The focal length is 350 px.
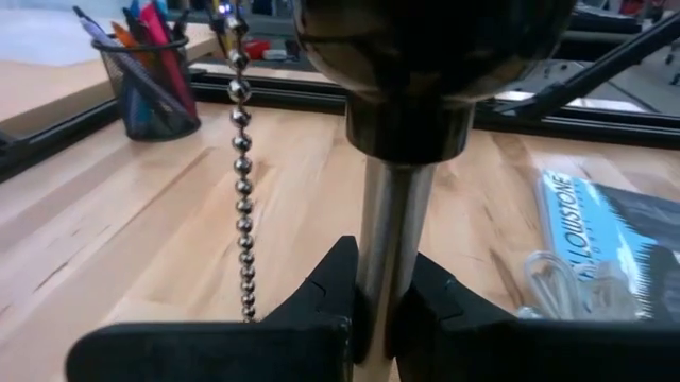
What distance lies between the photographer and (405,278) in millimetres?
72

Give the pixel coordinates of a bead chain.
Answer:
(243, 181)

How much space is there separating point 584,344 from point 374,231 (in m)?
0.04

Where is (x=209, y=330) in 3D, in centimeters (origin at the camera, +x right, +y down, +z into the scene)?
(-1.4, 1.4, 3.5)

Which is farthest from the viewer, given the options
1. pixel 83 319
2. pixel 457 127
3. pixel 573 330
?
pixel 83 319

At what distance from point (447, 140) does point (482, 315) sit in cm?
3.1

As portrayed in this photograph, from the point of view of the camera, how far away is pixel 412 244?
70 mm

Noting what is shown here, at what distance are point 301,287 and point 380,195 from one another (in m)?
0.03

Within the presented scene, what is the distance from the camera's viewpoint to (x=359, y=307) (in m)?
0.07

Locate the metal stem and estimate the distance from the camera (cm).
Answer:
(385, 287), 7.2 cm

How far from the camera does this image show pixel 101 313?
200 millimetres

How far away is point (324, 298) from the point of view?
6.5 cm

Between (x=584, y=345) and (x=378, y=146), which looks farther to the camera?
(x=378, y=146)

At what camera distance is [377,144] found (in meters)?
0.06

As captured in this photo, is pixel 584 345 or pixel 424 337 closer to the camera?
pixel 584 345

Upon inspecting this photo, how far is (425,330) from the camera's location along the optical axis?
65 mm

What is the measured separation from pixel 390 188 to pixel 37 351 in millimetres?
223

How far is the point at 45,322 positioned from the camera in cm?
19.3

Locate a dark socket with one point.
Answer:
(409, 96)

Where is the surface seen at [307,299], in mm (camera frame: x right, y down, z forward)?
(-7, 20, 65)
